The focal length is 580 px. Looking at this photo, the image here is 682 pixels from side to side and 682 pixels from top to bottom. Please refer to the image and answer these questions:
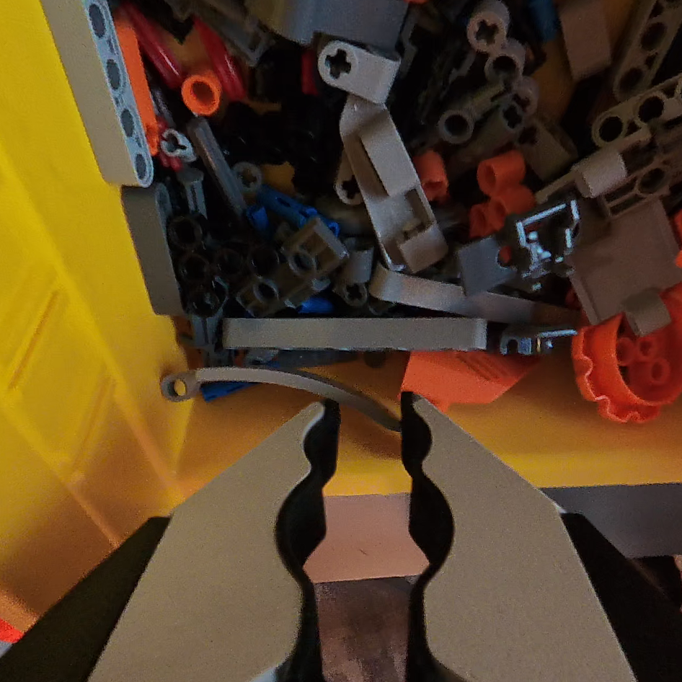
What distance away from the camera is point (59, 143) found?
0.12 metres

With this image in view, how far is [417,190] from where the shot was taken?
0.446 ft

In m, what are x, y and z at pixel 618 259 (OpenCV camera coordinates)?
(0.066, -0.018, 0.141)

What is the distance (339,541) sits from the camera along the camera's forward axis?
0.28 meters

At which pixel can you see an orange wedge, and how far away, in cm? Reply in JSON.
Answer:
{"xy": [461, 375], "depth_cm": 15.9}

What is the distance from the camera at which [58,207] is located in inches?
4.51

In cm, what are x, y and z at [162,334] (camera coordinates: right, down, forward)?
(-4.5, 0.1, 15.6)

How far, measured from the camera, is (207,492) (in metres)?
0.10

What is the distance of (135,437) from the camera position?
140mm

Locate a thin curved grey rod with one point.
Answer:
(273,382)

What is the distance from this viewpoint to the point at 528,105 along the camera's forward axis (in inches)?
5.09

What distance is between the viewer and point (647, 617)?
69 mm
